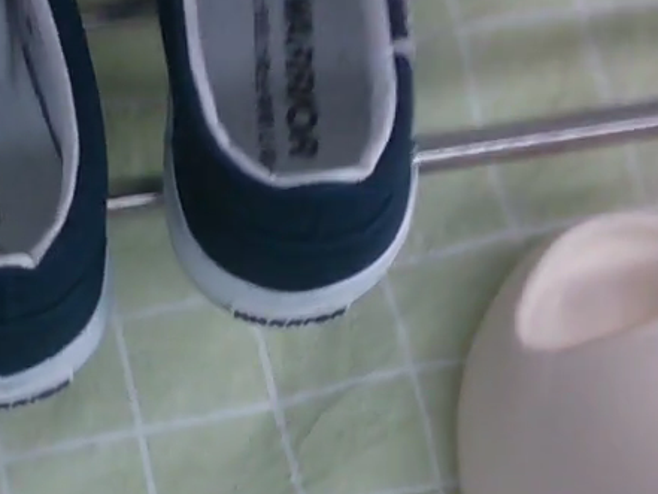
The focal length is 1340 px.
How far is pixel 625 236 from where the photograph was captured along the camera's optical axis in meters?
0.47

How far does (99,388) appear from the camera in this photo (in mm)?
442

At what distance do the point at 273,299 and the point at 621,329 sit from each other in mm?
135

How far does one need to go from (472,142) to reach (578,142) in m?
0.03

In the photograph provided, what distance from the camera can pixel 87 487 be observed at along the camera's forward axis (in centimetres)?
43.1

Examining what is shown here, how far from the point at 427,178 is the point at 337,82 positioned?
0.15 metres

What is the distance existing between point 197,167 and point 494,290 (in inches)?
6.70

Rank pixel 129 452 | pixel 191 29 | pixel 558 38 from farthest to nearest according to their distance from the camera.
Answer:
1. pixel 558 38
2. pixel 129 452
3. pixel 191 29

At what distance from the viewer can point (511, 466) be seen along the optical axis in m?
0.43

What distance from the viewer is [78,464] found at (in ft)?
1.42

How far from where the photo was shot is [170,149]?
0.35m

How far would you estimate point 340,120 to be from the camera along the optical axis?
1.102 feet

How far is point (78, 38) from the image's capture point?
1.103 feet

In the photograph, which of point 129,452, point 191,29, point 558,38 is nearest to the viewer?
point 191,29

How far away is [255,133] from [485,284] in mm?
165

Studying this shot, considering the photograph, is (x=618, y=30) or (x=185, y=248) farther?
(x=618, y=30)

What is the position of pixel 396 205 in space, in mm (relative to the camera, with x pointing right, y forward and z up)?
(17, 351, 10)

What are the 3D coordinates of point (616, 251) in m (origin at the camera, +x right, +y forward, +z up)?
(0.093, 0.462, -0.002)

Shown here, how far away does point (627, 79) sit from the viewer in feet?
1.68

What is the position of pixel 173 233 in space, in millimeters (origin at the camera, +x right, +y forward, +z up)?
(-42, 370, 4)

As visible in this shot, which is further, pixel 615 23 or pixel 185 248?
pixel 615 23
